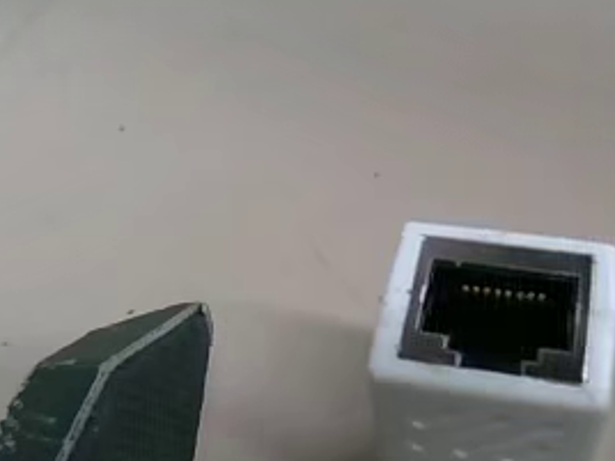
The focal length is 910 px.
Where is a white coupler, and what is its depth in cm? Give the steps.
Pixel: (496, 386)
Edge pixels: (372, 380), (611, 406)
Span in the image = sqrt((611 - 372)**2 + (406 - 380)**2) = 240 px
Physical span ~ 2.0 cm
Depth = focal length * physical span / span in the image = 910 * 2.0 / 240 = 7.6 cm
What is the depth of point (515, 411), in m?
0.078
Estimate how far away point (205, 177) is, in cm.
13.5
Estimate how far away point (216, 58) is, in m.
0.153
